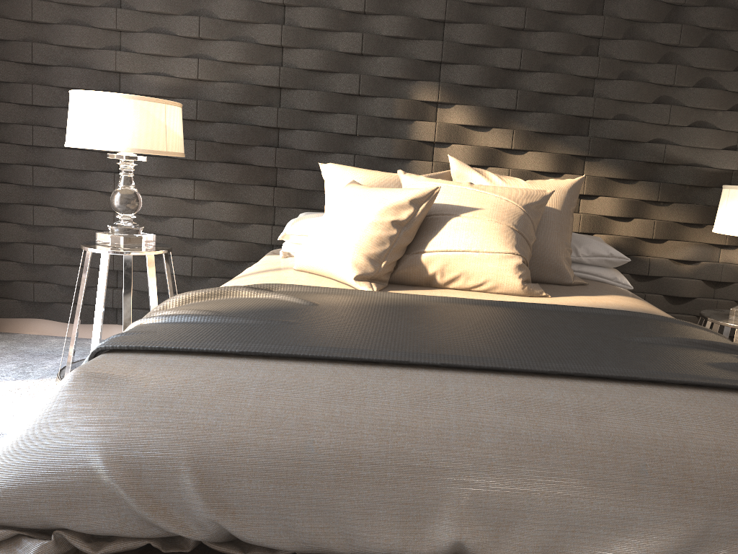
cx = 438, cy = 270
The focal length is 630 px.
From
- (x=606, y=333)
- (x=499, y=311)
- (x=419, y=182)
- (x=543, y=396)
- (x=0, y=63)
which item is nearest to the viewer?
(x=543, y=396)

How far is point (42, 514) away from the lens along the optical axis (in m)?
1.16

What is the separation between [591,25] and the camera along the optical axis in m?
3.20

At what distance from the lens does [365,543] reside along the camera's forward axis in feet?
3.95

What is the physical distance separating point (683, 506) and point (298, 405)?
78 cm

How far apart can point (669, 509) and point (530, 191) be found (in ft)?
4.94

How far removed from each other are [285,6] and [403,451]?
2.66 metres

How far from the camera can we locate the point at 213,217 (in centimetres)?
328

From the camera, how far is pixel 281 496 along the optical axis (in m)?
1.19

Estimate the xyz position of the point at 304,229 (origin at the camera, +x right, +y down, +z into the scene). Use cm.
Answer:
(-60, -19, 284)

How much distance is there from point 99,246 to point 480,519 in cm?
220

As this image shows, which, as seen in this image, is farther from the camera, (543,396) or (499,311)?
(499,311)

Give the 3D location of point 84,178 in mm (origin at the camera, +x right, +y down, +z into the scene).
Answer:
(-1804, -469, 3231)

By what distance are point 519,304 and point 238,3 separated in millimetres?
2163

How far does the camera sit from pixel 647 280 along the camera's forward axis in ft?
11.3

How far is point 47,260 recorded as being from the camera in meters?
3.26

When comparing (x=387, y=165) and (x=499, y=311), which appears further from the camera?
(x=387, y=165)

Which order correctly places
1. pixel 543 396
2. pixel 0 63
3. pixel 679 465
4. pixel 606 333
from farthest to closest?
pixel 0 63, pixel 606 333, pixel 543 396, pixel 679 465

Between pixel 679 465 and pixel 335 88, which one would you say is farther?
pixel 335 88

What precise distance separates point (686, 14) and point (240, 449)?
3.09 meters

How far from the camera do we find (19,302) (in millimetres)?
3302

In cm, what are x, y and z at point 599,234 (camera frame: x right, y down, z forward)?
(86, -20, 338)

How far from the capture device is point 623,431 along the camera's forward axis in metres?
1.30
